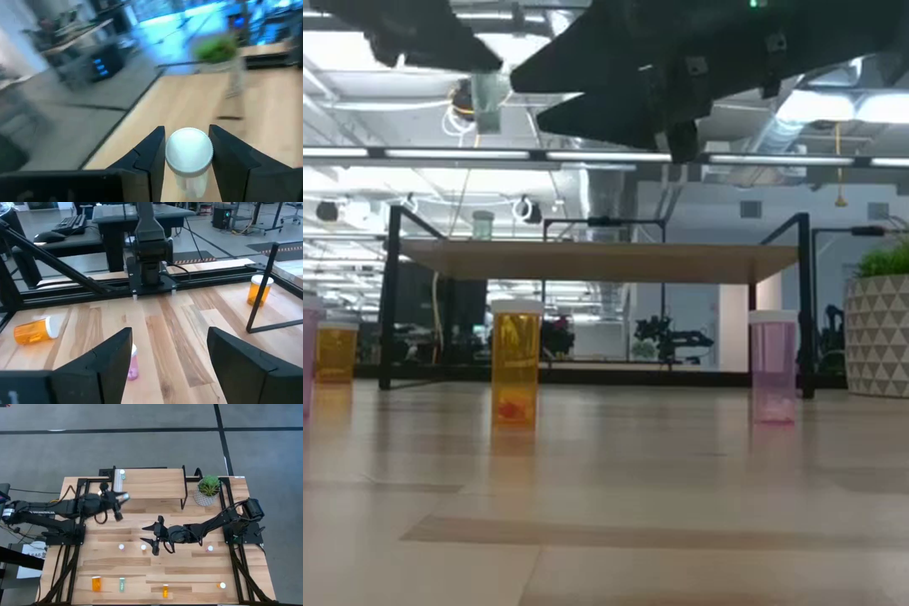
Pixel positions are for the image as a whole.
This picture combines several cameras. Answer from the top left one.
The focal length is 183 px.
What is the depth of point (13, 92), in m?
2.373
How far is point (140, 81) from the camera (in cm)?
268.0
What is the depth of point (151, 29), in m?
4.419
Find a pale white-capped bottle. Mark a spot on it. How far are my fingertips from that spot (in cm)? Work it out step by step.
Where the fingertips would meet: at (185, 134), depth ≈ 11.0 cm
Pale white-capped bottle: at (189, 154), depth ≈ 9.0 cm
Forward = object depth - fingertip depth = 9.0 - 11.0 = -2.0 cm
Right of the fingertips ≈ 0.0 cm
Down from the fingertips ≈ 0.7 cm
Straight-line distance = sqrt(forward^2 + right^2 + down^2) = sqrt((-2.0)^2 + 0.0^2 + 0.7^2) = 2.1 cm
